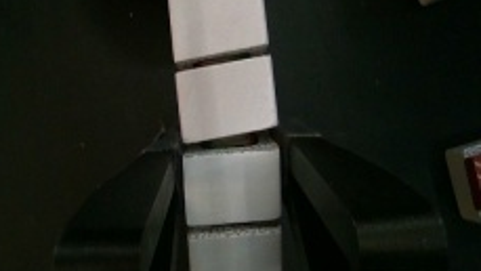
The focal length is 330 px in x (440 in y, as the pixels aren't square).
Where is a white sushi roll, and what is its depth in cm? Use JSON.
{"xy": [223, 89], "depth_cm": 11.3}
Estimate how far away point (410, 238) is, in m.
0.071
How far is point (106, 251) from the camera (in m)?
0.071
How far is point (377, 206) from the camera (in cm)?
7.7
